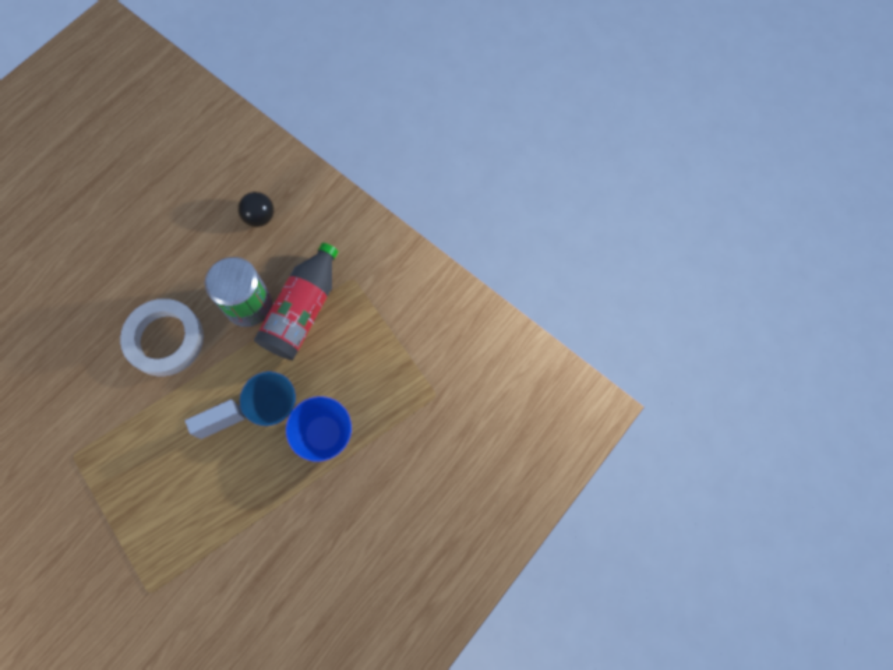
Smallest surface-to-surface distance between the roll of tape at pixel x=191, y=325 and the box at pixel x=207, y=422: 9.1 cm
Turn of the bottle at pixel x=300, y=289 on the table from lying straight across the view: 66°
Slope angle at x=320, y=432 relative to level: 0°
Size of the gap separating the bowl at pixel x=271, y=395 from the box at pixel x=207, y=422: 0.6 cm
